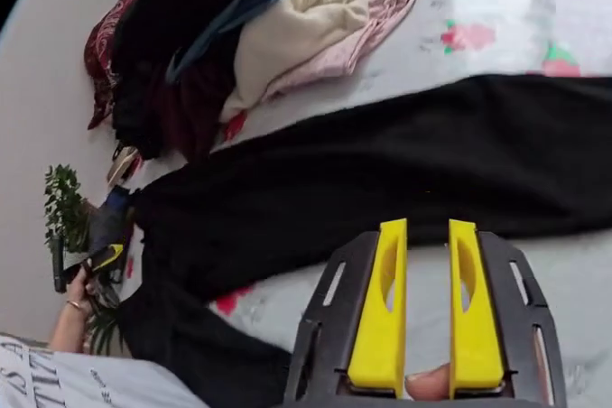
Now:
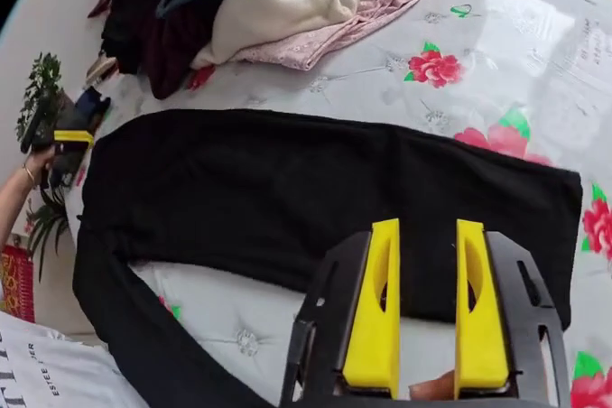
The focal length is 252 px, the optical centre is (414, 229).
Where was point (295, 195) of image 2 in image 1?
[389, 176]
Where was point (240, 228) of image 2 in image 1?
[336, 231]
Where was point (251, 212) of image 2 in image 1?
[344, 211]
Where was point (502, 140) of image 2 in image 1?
[558, 70]
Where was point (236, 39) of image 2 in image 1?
[264, 72]
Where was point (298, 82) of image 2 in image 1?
[344, 88]
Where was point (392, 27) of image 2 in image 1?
[408, 20]
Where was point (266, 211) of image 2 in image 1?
[362, 203]
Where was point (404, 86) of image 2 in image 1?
[448, 58]
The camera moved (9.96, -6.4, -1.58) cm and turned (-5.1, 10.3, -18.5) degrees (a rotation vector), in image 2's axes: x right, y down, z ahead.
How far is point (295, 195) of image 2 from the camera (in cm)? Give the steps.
Match in image 1: (389, 176)
Lens distortion: too large to triangulate
Estimated depth ~ 31.4 cm
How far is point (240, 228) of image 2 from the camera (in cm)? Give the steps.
Match in image 1: (336, 231)
Lens distortion: too large to triangulate
Estimated depth ~ 30.8 cm
